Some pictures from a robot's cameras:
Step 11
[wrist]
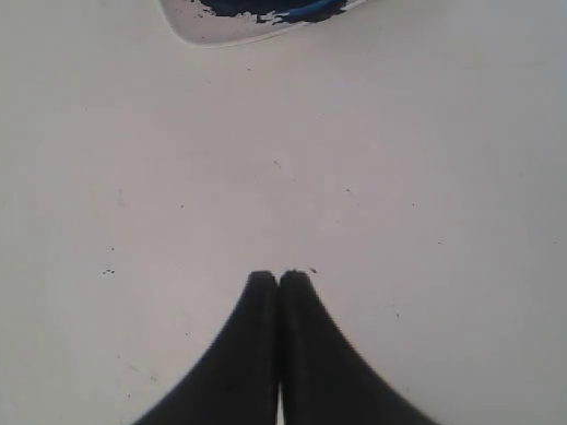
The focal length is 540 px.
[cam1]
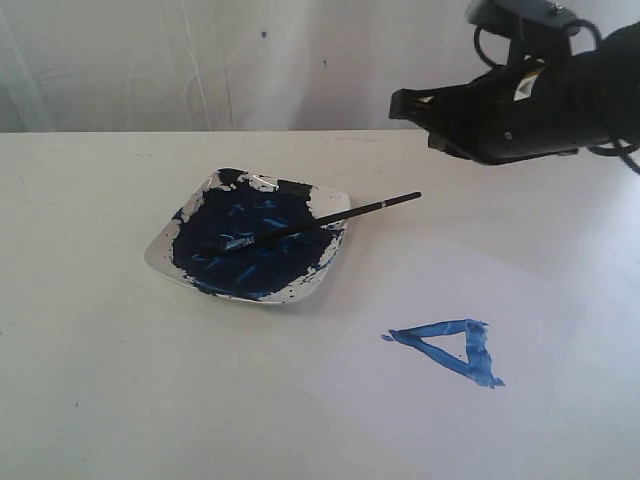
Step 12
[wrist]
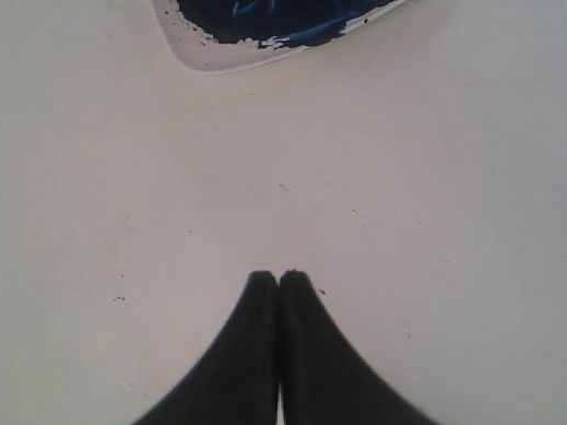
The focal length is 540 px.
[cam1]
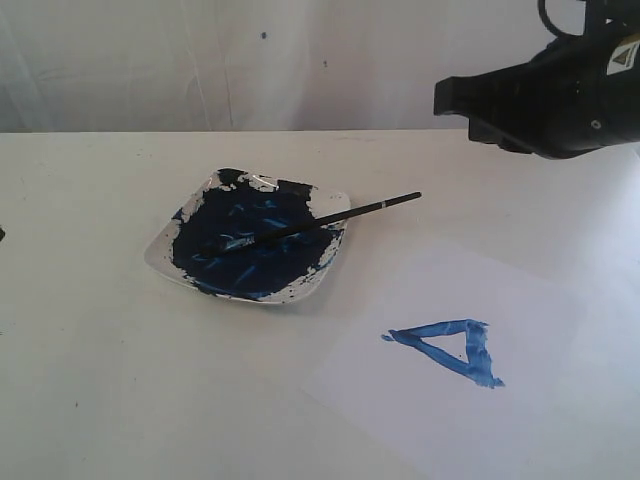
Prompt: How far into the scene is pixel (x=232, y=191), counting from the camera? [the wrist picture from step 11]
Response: 38.3 centimeters.

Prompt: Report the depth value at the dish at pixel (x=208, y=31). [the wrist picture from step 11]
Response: 38.3 centimeters.

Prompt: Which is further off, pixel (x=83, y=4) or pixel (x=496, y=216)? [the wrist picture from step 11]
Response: Pixel (x=83, y=4).

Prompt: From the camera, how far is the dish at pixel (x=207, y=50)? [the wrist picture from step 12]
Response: 39.6 centimeters.

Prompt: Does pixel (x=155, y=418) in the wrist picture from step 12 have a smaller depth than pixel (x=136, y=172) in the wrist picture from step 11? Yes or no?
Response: Yes.

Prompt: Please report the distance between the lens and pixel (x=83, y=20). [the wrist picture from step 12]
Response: 43.9 centimeters.

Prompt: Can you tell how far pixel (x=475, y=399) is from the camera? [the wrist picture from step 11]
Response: 34.0 centimeters.

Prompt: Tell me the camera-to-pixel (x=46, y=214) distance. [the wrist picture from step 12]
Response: 42.2 centimeters.

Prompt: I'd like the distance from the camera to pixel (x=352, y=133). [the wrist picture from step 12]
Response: 37.9 centimeters.

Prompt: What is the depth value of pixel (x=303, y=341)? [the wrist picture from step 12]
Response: 8.9 centimeters.

